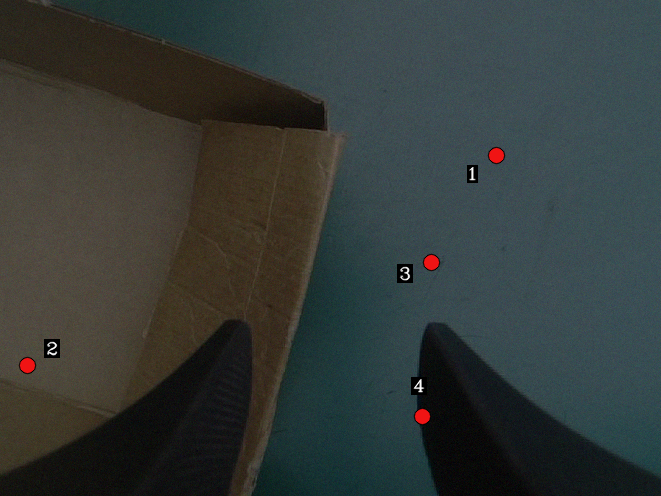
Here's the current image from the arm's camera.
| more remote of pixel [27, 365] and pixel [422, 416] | pixel [27, 365] |
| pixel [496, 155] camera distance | 30.2 cm |
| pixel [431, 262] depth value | 30.1 cm |
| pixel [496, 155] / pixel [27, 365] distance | 29.3 cm |
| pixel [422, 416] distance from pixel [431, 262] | 19.1 cm |
